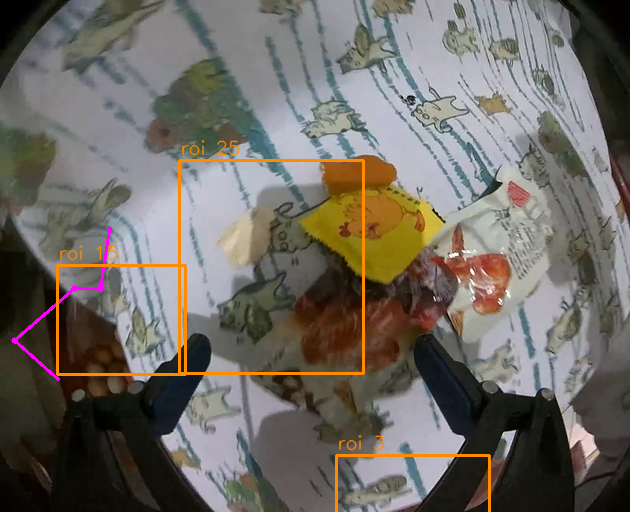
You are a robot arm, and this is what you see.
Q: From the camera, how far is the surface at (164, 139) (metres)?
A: about 0.114 m
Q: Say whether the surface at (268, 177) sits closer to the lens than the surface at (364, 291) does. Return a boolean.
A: false
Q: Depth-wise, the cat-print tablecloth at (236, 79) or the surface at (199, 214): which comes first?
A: the cat-print tablecloth at (236, 79)
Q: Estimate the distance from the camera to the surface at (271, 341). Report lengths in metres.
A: about 0.135 m
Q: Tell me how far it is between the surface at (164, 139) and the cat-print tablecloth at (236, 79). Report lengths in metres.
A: about 0.057 m
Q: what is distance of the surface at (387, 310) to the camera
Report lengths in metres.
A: about 0.112 m
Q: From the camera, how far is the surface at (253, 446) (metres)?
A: about 0.128 m
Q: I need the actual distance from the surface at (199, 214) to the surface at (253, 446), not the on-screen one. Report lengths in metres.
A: about 0.168 m
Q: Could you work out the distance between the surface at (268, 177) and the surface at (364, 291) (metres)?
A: about 0.096 m
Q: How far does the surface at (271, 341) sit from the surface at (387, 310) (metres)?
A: about 0.068 m
